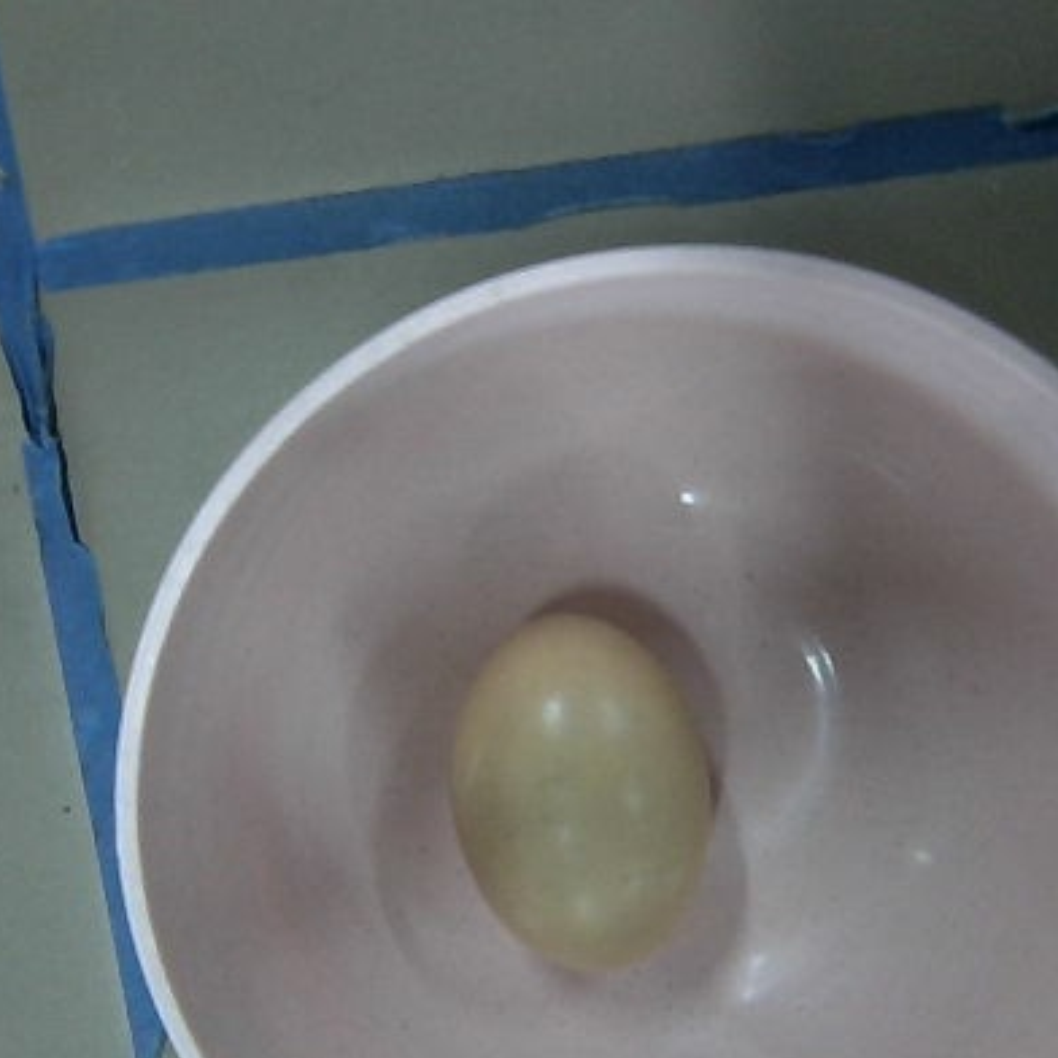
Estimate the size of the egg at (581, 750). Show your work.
Actual span ≈ 5.7 cm
Endpoints: (581, 616), (581, 970)
Span in pixels = 970 - 616 = 354 px
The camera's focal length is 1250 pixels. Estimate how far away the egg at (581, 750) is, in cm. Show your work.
Distance from the camera = focal length * actual span / span in pixels = 1250 * 5.7 / 354 = 20.1 cm
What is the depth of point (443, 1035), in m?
0.210
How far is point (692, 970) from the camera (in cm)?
22.5
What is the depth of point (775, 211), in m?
0.215
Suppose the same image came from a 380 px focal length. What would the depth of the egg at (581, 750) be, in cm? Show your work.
Distance from the camera = focal length * actual span / span in pixels = 380 * 5.7 / 354 = 6.1 cm
